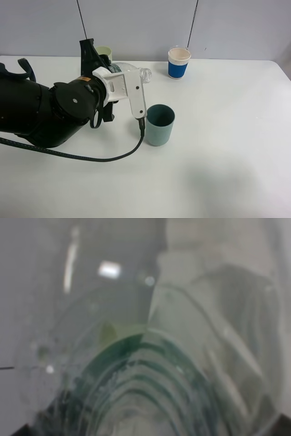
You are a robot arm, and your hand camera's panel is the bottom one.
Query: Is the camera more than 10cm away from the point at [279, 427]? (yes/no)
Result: no
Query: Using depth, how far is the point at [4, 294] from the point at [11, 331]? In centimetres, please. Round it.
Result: 5
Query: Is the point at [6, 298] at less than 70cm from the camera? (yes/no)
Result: yes
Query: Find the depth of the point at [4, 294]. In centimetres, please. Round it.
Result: 37
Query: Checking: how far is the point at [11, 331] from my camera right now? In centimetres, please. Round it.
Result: 38
